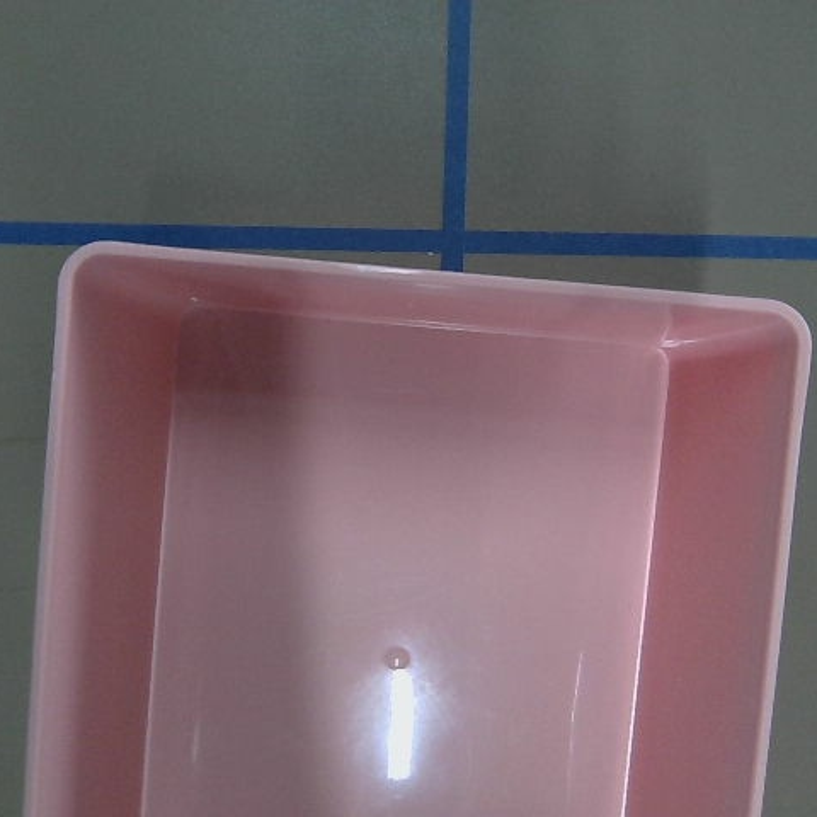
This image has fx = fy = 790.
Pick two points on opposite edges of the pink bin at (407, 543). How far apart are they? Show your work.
True size ~ 24.5 cm
Opposite edges: (45, 528), (783, 584)
Size in pixels = sqrt((783 - 45)**2 + (584 - 528)**2) = 740 px
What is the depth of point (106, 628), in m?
0.309
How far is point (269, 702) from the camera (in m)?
0.364
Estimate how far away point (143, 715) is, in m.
0.359
